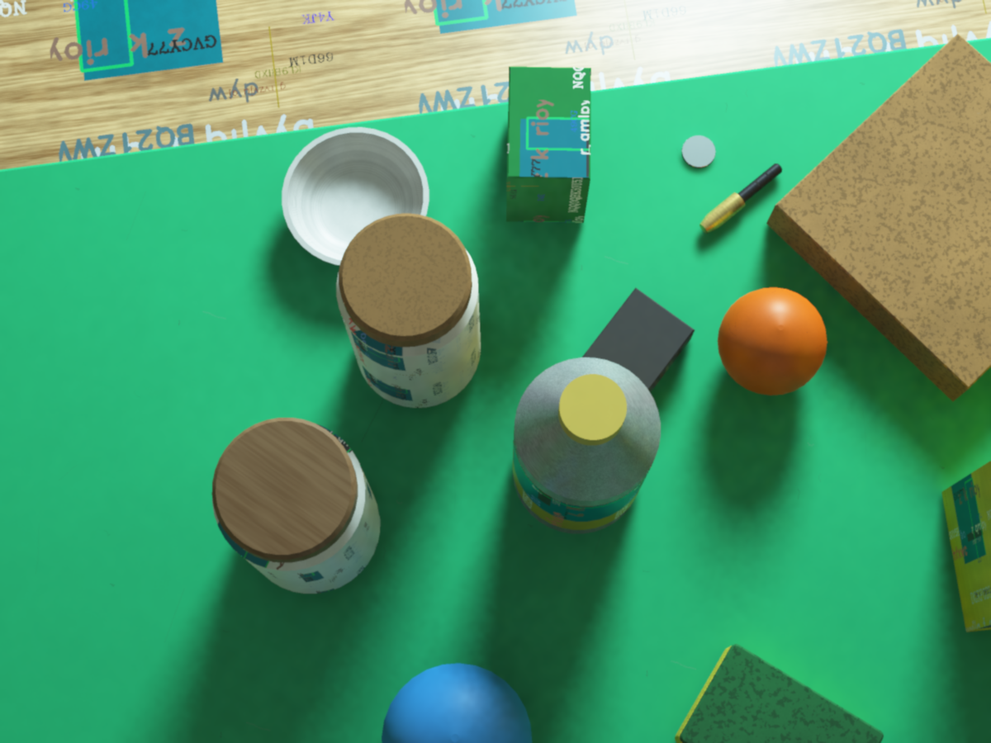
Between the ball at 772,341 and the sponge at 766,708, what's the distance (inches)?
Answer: Approx. 7.3 inches.
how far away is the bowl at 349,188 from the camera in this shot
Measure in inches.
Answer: Approx. 36.5 inches.
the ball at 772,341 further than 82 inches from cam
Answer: No.
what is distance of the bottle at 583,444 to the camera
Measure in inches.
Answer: Approx. 29.5 inches.
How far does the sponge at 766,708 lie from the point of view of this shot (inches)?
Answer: Approx. 32.9 inches.
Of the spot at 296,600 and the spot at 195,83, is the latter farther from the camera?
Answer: Yes.
